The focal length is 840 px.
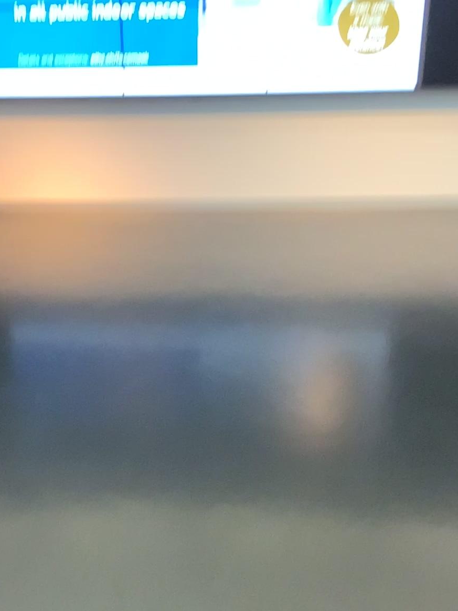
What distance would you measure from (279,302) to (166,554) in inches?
91.2

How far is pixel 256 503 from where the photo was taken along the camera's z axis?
2790mm

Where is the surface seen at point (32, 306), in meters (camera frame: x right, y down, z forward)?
(-1.07, 0.00, 4.51)

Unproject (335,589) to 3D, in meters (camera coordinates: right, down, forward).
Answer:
(0.31, 0.82, 2.39)

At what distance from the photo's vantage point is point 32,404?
134 inches

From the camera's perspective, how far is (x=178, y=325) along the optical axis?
166 inches

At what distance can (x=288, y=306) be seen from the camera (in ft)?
15.0

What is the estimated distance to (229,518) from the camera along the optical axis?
270cm

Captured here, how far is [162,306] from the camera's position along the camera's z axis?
4.48 m

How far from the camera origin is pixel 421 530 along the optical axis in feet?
8.77

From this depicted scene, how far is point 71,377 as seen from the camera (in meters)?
3.64

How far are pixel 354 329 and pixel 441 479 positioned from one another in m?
1.36

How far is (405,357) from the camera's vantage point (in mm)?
3895

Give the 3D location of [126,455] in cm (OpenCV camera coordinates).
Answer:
(-38, 56, 305)
